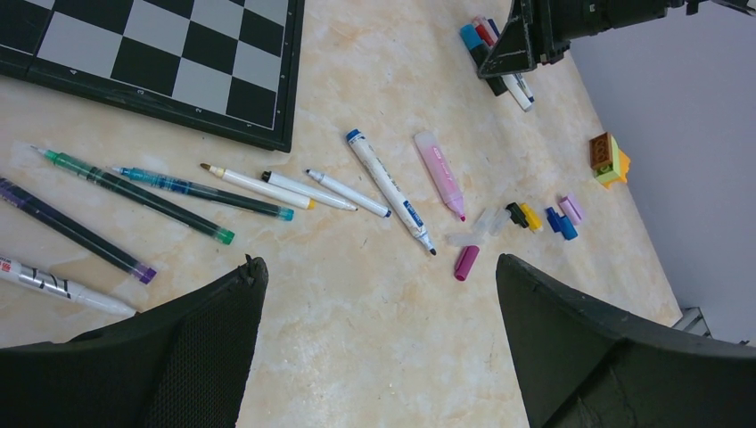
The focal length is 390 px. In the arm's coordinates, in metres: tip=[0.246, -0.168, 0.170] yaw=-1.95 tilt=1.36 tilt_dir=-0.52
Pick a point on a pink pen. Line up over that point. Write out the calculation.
Pink pen: pixel (426, 143)
Where the gripper would land: (262, 322)
Error right in the picture ≈ 0.140 m
Error up in the picture ≈ 0.196 m
Picture right, in the arm's axes = (cos(yaw), sin(yaw)) = (cos(-1.95), sin(-1.95)) = (-0.370, -0.929)
Picture up, in the arm's axes = (-sin(yaw), cos(yaw)) = (0.929, -0.370)
Move = error right × picture right + error up × picture up = 0.140 × (-0.370, -0.929) + 0.196 × (0.929, -0.370) = (0.130, -0.203) m
New position = tip + move = (0.246, -0.168) + (0.130, -0.203) = (0.376, -0.371) m
Length of the move = √(0.130² + (-0.203)²) = 0.241 m
Lined up before the move (within 0.02 m)? 0.241 ≥ 0.02, so no
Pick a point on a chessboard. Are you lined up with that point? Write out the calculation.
Chessboard: pixel (190, 61)
Where the gripper would land: (262, 322)
Error right in the picture ≈ -0.087 m
Error up in the picture ≈ 0.170 m
Picture right, in the arm's axes = (cos(yaw), sin(yaw)) = (cos(-1.95), sin(-1.95)) = (-0.370, -0.929)
Picture up, in the arm's axes = (-sin(yaw), cos(yaw)) = (0.929, -0.370)
Move = error right × picture right + error up × picture up = -0.087 × (-0.370, -0.929) + 0.170 × (0.929, -0.370) = (0.190, 0.018) m
New position = tip + move = (0.246, -0.168) + (0.190, 0.018) = (0.436, -0.150) m
Length of the move = √(0.190² + 0.018²) = 0.191 m
Lined up (within 0.02 m)? 0.191 ≥ 0.02, so no
